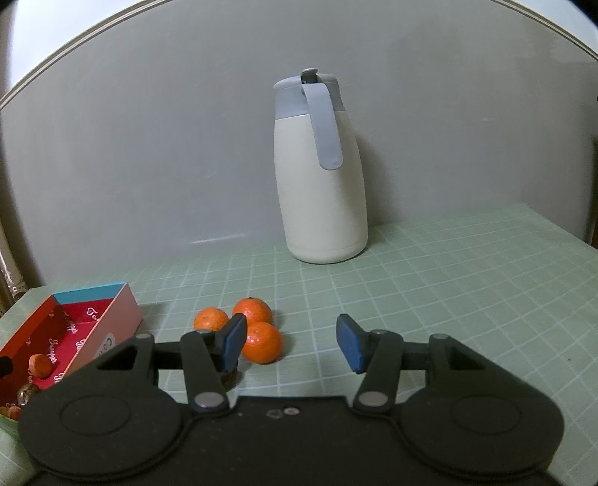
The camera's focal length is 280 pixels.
(1) To tow the green grid cloth at <505, 282> toward the nearer side edge of the picture, do you pull it right?
Solution: yes
(2) Which half of the photo would you search to find the part of the box at <73, 326>, left or right?
Solution: left
